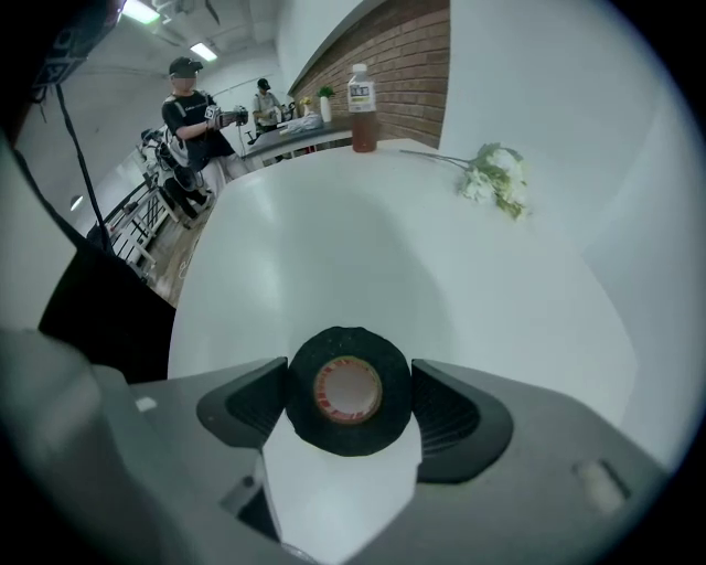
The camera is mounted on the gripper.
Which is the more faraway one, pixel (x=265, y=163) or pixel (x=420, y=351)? pixel (x=265, y=163)
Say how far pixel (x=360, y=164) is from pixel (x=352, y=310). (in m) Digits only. 0.345
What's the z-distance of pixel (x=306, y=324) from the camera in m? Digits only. 0.154
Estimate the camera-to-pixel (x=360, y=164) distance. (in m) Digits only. 0.335
